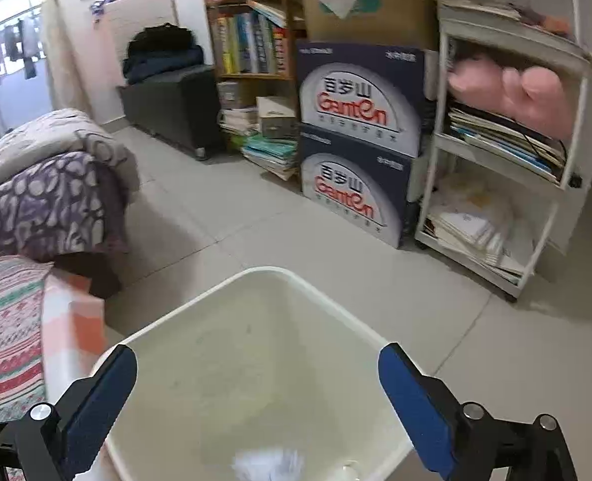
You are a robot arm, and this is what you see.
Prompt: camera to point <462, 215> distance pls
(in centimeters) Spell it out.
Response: sixty-six centimetres

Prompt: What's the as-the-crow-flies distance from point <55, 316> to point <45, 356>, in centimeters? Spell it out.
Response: six centimetres

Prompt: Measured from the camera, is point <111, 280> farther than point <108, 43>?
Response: no

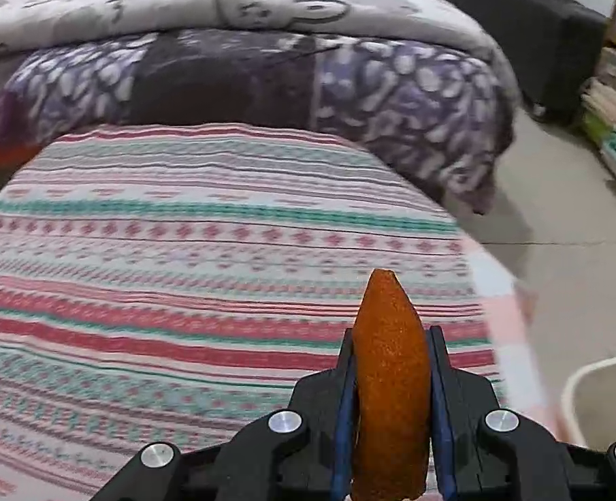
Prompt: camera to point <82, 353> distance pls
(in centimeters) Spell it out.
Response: thirty centimetres

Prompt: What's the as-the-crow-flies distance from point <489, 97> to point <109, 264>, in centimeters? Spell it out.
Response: fifty-five centimetres

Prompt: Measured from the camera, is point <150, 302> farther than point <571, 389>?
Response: yes

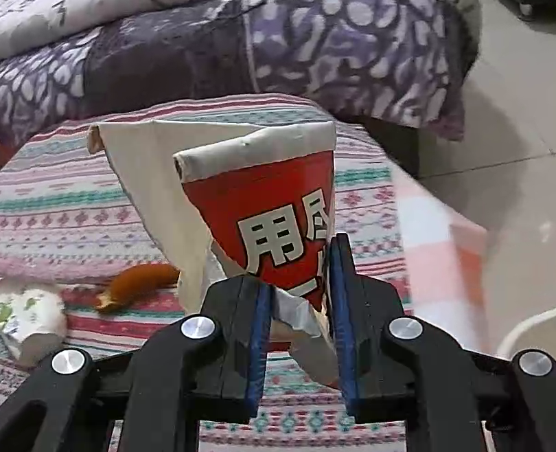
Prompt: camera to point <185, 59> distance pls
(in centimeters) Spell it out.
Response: fifty-four centimetres

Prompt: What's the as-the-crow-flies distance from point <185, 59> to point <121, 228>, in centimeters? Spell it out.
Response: twenty-seven centimetres

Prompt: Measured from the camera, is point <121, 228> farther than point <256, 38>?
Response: no

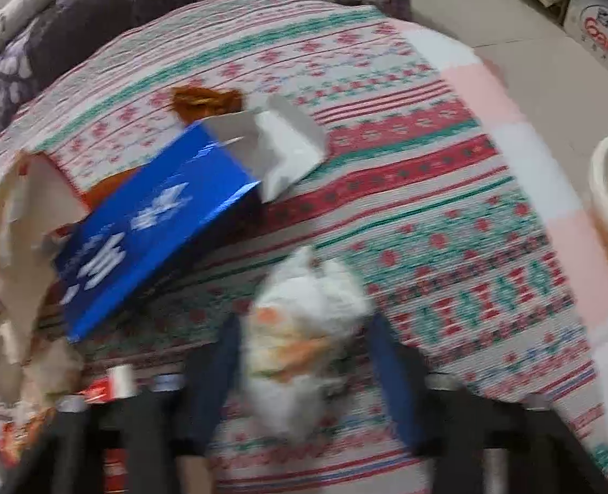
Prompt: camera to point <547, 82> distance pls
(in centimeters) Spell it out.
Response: forty-seven centimetres

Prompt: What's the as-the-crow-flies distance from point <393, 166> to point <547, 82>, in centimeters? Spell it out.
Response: sixty-two centimetres

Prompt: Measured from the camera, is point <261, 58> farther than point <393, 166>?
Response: yes

